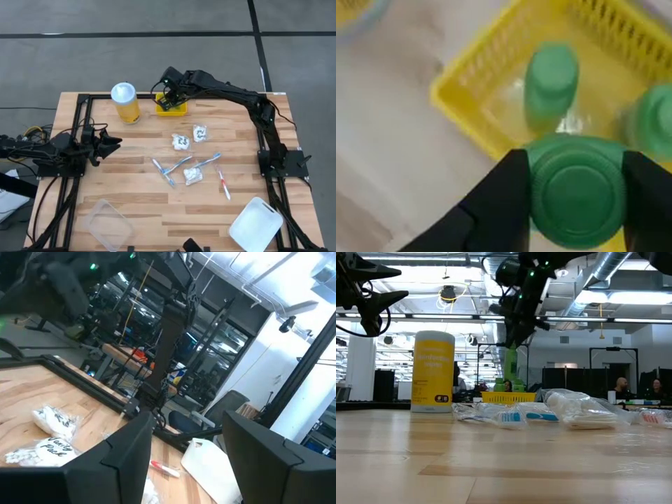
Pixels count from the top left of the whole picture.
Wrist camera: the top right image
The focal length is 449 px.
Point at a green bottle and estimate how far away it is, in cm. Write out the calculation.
Position in the image: (576, 193)
Edge pixels: (575, 135), (575, 248)
Span in pixels = 248 − 135 = 113 px
Physical span ≈ 2.4 cm
Depth = focal length × physical span ÷ span in pixels = 449 × 2.4 ÷ 113 = 9.5 cm
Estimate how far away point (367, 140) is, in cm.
29.2
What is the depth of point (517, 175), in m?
0.089
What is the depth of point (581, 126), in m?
0.291
